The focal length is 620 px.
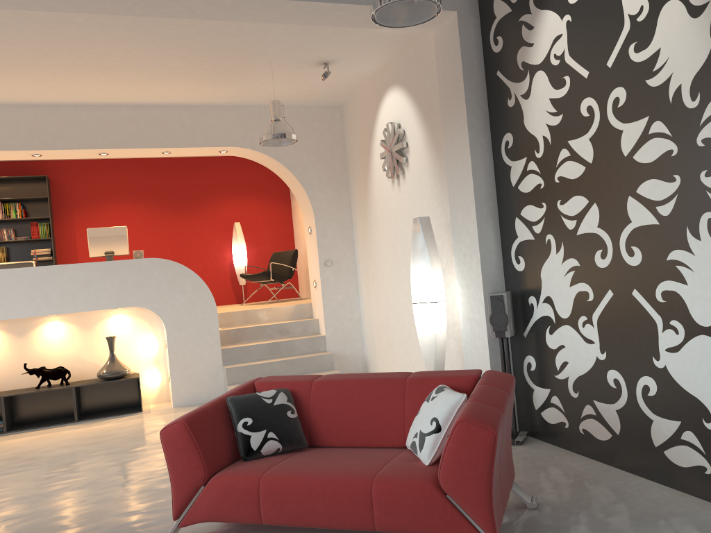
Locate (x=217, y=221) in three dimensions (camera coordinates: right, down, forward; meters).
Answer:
(-2.30, -0.76, 10.30)

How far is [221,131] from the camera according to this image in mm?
7385

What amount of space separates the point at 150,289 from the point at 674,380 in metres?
5.51

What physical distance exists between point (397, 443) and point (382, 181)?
3.94 metres

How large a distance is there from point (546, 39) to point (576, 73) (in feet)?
1.32

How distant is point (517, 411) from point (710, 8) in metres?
3.03

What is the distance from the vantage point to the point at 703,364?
3181 millimetres

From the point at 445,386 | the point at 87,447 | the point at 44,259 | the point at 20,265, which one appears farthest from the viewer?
the point at 44,259

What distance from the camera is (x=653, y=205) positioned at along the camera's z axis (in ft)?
11.2

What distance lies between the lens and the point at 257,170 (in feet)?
34.7

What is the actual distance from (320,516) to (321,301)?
4888 mm

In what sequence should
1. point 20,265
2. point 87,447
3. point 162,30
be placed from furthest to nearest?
point 20,265 > point 87,447 > point 162,30

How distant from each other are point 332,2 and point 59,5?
6.01 feet

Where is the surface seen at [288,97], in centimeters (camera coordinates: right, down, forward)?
(-80, -201, 732)

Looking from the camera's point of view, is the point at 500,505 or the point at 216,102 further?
the point at 216,102

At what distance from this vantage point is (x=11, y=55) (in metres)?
5.32

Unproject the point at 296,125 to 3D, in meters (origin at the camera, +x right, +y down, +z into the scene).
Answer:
(-0.73, -1.76, 7.71)

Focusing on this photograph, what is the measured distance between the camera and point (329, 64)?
631 centimetres

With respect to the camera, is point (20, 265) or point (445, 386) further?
point (20, 265)

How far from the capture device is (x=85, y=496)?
13.9 ft

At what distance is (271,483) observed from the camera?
3.05 metres

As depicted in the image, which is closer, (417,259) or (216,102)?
(417,259)

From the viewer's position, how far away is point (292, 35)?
544cm
